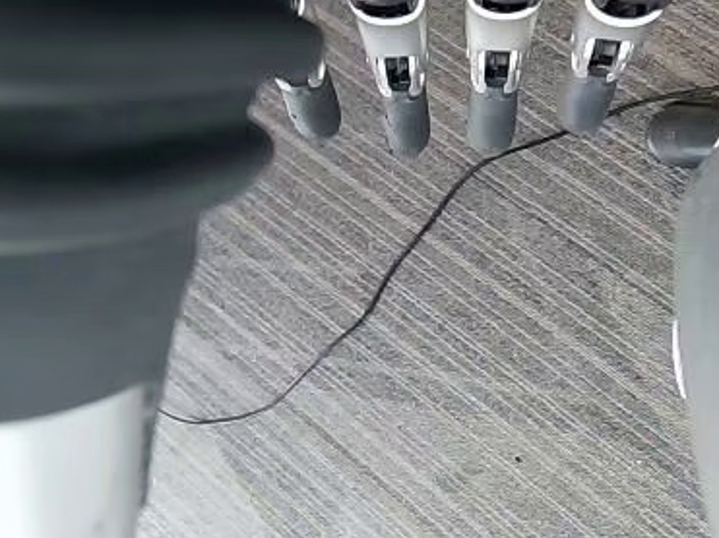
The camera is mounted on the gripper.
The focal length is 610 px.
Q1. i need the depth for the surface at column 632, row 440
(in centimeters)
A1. ~68.7 centimeters

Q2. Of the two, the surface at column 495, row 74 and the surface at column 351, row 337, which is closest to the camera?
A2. The surface at column 495, row 74

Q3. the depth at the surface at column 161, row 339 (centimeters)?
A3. ~7.2 centimeters

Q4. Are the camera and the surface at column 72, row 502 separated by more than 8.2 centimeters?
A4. No

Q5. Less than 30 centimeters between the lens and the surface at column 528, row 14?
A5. Yes

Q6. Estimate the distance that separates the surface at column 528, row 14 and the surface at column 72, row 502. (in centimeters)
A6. ~13.8 centimeters

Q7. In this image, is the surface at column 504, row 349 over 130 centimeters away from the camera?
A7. No

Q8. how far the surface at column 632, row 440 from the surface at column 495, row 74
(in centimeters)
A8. ~64.0 centimeters

